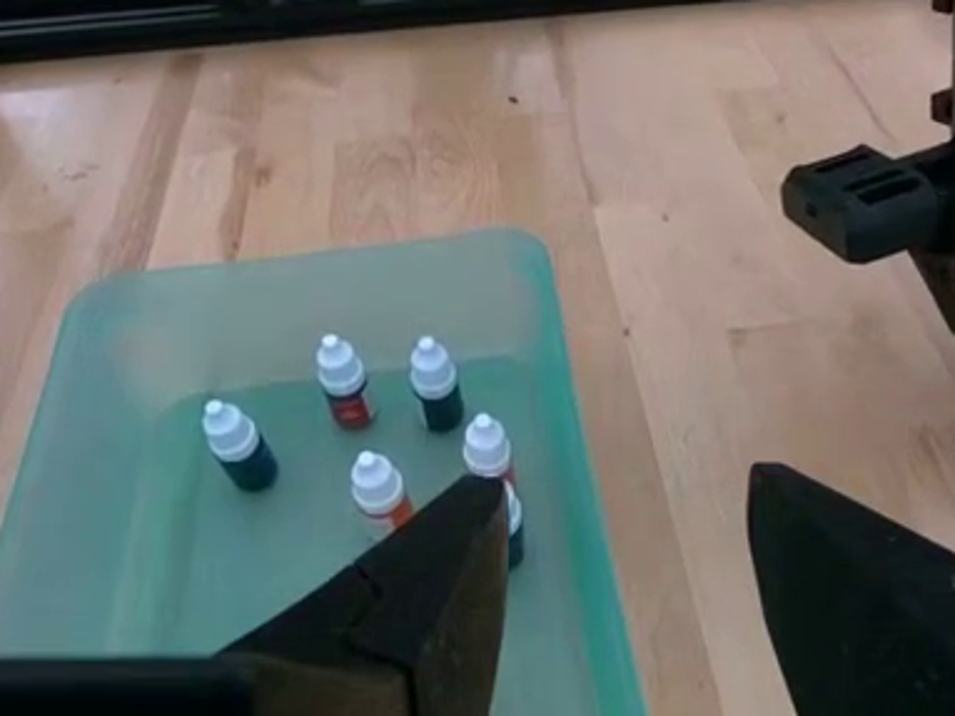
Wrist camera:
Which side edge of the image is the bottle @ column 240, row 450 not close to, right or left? right
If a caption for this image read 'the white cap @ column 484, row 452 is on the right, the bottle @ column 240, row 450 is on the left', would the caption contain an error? no
